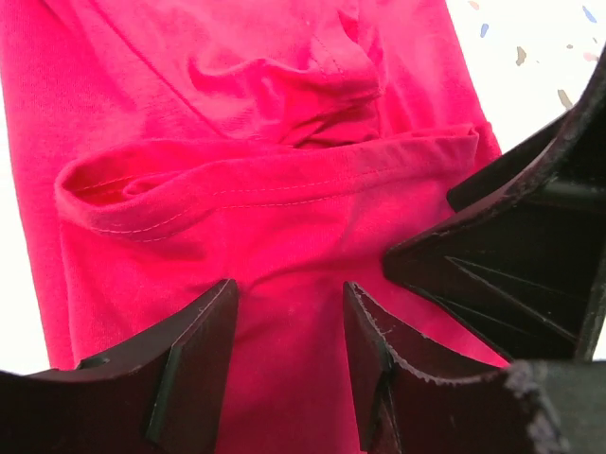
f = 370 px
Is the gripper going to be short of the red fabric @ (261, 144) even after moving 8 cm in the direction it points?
no

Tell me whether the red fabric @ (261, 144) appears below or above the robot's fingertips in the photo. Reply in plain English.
In the photo, the red fabric @ (261, 144) is above the robot's fingertips.

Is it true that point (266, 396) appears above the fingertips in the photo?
No.

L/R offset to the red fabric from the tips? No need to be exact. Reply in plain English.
With respect to the gripper tips, the lateral displacement of the red fabric is 1 cm left.

